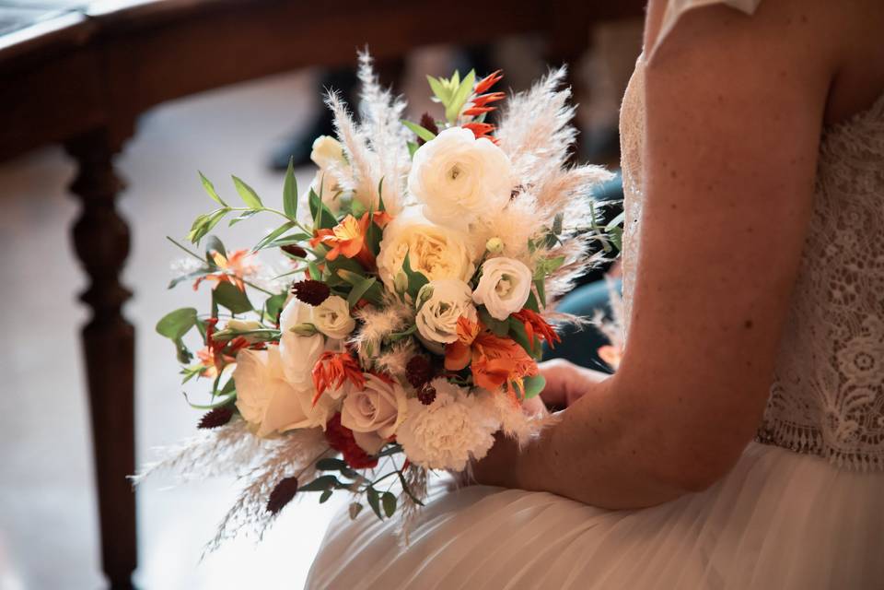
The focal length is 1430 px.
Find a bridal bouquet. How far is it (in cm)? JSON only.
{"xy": [386, 299], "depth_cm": 104.4}
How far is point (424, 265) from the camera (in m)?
1.022
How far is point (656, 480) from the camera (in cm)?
101.5
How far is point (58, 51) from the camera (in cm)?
142.3
